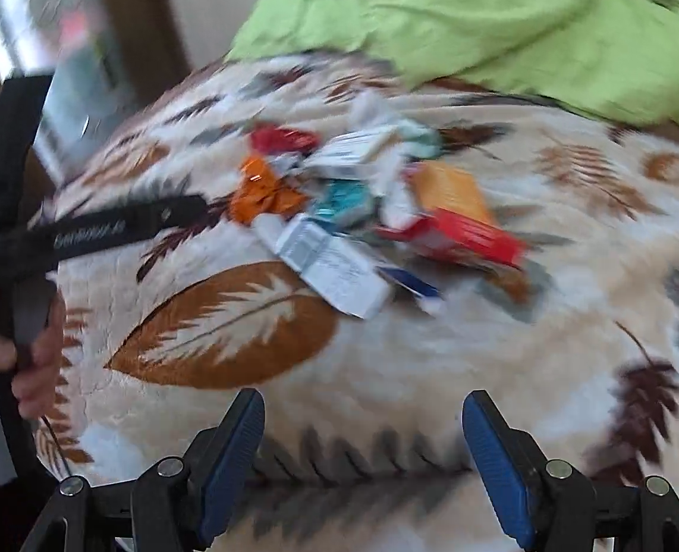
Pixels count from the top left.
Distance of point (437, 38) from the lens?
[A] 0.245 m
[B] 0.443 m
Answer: B
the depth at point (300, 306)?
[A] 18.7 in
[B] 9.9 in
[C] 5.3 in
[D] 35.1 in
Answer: B
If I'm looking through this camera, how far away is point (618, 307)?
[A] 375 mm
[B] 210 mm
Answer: B
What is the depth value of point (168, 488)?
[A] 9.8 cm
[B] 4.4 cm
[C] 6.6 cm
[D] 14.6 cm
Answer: C
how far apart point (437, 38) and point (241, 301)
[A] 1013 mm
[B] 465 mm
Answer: B
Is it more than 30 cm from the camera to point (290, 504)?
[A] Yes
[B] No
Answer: B
